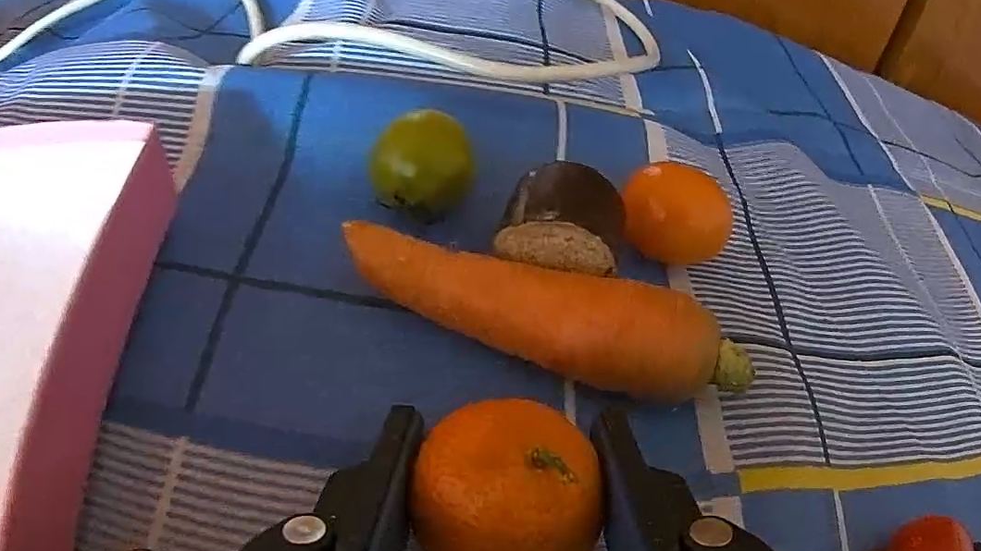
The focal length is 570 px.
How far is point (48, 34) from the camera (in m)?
0.221
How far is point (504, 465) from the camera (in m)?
0.094
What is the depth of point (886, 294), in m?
0.195
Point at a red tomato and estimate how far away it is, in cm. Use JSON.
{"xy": [933, 548], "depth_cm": 11.0}
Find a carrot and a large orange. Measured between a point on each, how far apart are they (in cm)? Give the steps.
Carrot: at (619, 336), depth ≈ 13.5 cm
Large orange: at (506, 482), depth ≈ 9.2 cm
Gap across the image ≈ 3.4 cm
Depth gap = 13.5 - 9.2 = 4.3 cm
Total distance = √(gap across the image² + depth gap²) = √(3.4² + 4.3²) = 5.5 cm
